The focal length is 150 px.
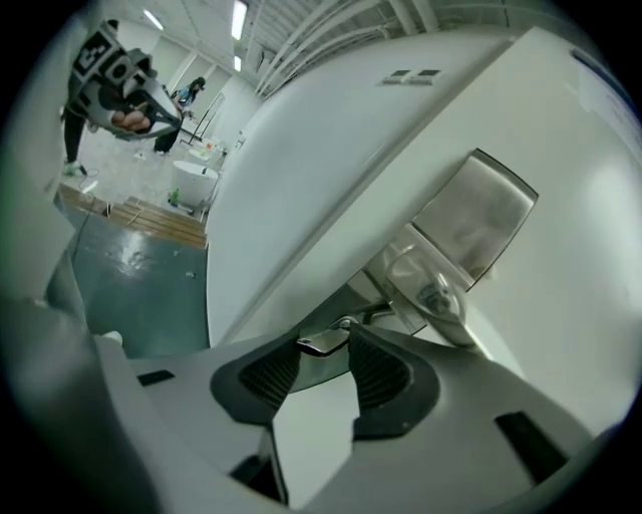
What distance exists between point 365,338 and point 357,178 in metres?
0.376

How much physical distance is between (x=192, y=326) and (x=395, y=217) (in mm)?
1263

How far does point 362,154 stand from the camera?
37.0 centimetres

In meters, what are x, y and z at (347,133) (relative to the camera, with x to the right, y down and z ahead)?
(0.090, -0.409, 0.434)

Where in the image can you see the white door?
[576, 300]

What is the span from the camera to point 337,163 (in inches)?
16.65

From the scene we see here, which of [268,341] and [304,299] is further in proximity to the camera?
[304,299]

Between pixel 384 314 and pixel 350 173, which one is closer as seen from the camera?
pixel 384 314

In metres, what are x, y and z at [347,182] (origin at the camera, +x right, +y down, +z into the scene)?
(0.070, -0.189, 0.378)

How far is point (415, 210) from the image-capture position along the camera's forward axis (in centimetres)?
13.2

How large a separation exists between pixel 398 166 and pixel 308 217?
0.318m

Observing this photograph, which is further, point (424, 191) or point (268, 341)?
point (424, 191)

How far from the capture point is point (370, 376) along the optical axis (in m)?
0.074

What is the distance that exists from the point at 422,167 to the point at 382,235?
0.087m

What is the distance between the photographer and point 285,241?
1.591 ft

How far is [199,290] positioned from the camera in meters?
1.007

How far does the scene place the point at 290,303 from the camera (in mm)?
209

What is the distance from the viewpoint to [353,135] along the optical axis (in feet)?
1.353
